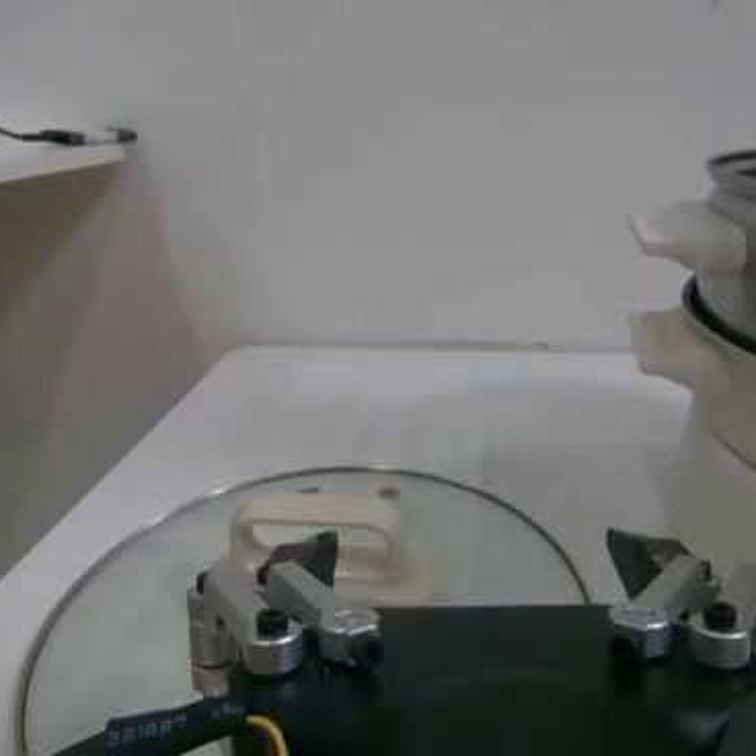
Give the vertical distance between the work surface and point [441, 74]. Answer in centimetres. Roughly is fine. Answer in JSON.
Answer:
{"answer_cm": 27}
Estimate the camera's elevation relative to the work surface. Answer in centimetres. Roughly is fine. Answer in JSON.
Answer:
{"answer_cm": 26}
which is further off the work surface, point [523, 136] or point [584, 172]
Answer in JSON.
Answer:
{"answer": "point [523, 136]"}
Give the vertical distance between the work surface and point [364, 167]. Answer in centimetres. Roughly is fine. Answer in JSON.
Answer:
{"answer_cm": 18}
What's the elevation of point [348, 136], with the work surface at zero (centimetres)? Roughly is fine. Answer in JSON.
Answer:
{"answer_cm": 21}
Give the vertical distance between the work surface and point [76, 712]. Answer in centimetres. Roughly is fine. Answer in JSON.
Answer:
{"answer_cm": 0}
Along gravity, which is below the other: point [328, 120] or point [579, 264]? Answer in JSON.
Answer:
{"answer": "point [579, 264]"}
